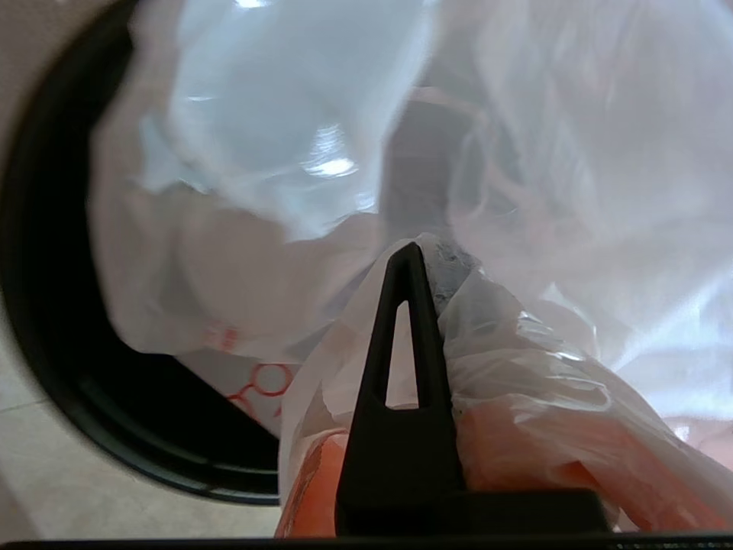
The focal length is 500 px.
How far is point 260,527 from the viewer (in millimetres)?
608

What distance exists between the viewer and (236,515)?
0.59 metres

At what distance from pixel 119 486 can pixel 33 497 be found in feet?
0.25

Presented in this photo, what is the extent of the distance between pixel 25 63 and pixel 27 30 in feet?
0.07

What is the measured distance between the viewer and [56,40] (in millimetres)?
347

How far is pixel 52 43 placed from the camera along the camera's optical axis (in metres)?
0.35

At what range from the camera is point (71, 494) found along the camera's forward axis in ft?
1.66

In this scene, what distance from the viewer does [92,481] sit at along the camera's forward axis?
1.677 feet

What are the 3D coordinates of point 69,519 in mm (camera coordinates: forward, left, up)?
(517, 307, -254)

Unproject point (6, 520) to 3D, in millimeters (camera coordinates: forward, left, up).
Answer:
(489, 351, -240)

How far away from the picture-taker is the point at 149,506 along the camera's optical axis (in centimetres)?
54.6

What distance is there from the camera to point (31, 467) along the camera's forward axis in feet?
1.55

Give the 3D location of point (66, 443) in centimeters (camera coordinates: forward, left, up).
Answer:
(48.2, 28.9, -16.3)

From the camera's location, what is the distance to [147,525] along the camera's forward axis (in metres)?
0.55
